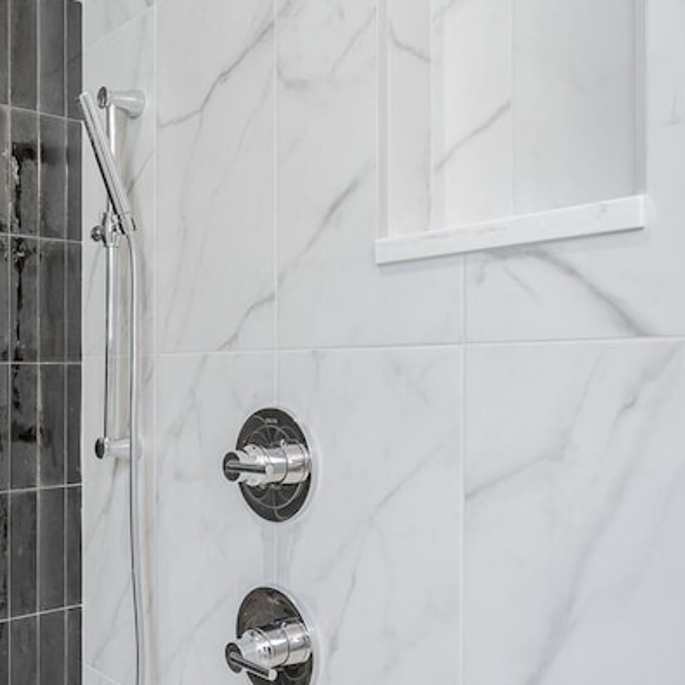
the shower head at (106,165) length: 0.23 m
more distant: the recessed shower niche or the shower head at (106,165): The shower head
